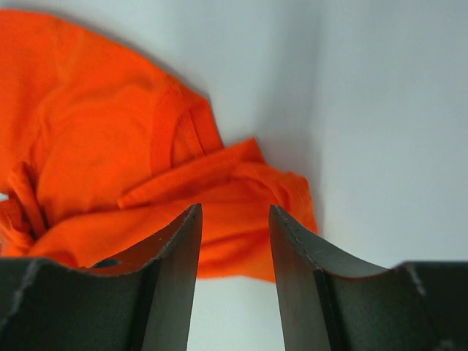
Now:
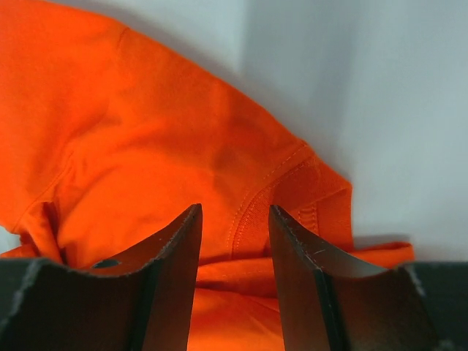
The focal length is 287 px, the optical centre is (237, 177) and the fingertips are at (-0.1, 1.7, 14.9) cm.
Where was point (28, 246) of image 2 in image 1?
[13, 201]
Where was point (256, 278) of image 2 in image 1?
[169, 188]
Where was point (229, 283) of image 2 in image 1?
[153, 198]
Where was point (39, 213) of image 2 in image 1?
[20, 170]
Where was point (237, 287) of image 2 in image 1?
[159, 201]
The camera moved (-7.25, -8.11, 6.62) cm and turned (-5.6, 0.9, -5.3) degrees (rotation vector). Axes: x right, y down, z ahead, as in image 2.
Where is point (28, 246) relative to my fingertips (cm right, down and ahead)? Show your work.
In image 1: (13, 201)
Lens distortion: small
Corrected for the turn = (13, 201) rotated by (5.6, -0.9, 5.3) degrees = (6, 152)
Disparity in y = 152 - 246 = -94 px
Pixels from centre = 152 - 177 = -25 px
Depth = (focal length * move down - pixels from centre * move ahead) / disparity = (287 * (-8.11) - (-25) * 6.62) / (-94) = (-2327.57 - (-165.5)) / (-94) = -2162.07 / (-94) = 23.0 cm
Right of the camera ≈ -17.0 cm
Down from the camera ≈ 5.6 cm
Offset = (right, down, depth) - fingertips = (-17.0, 5.6, 23.0) - (-0.1, 1.7, 14.9) = (-16.9, 3.9, 8.1) cm
Between the fingers? no
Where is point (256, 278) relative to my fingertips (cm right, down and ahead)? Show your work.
In image 1: (169, 188)
Lens distortion: small
Corrected for the turn = (169, 188) rotated by (5.6, -0.9, 5.3) degrees = (165, 153)
Disparity in y = 153 - 278 = -125 px
Pixels from centre = 153 - 177 = -24 px
Depth = (focal length * move down - pixels from centre * move ahead) / disparity = (287 * (-8.11) - (-24) * 6.62) / (-125) = (-2327.57 - (-158.88)) / (-125) = -2168.69 / (-125) = 17.3 cm
Right of the camera = (x - centre x) * depth / focal length = (256 - 237) * 17.3 / 287 = 1.1 cm
Down from the camera = (y - centre y) * depth / focal length = (278 - 177) * 17.3 / 287 = 6.1 cm
Offset = (right, down, depth) - fingertips = (1.1, 6.1, 17.3) - (-0.1, 1.7, 14.9) = (1.2, 4.4, 2.4) cm
Between the fingers? no
